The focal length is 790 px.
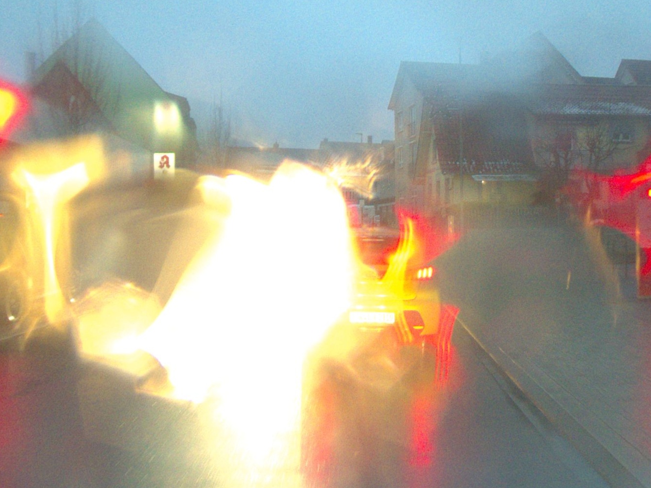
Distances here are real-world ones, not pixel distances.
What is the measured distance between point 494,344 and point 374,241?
1.96m

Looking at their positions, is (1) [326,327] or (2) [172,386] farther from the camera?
(1) [326,327]

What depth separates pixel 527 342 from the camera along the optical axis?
31.5ft

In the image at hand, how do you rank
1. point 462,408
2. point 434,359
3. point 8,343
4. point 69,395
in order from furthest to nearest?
point 8,343 → point 434,359 → point 69,395 → point 462,408

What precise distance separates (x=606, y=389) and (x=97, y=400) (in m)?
4.45

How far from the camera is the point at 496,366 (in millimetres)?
8311

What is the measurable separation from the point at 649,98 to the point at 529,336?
39797 mm

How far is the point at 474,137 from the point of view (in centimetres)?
4315

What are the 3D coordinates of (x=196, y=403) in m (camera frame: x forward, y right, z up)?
(6.73, -1.08, -1.27)

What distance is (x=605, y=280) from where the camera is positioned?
17588 millimetres

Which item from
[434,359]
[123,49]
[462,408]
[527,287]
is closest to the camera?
[462,408]

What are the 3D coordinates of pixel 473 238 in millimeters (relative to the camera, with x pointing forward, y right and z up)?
(30309, 5746, 211)

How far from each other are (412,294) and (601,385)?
2.40m

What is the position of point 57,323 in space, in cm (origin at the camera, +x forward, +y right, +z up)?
(1282, -423, -120)

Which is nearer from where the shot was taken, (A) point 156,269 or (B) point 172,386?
(B) point 172,386

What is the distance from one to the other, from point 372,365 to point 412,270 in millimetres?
1088

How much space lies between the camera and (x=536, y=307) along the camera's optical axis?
43.3 feet

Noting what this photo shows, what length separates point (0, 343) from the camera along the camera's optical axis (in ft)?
36.7

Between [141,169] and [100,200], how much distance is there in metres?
5.31

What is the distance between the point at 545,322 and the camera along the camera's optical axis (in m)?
11.7

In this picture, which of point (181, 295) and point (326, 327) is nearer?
point (326, 327)

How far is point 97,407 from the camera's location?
6765 mm

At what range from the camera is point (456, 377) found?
818 cm
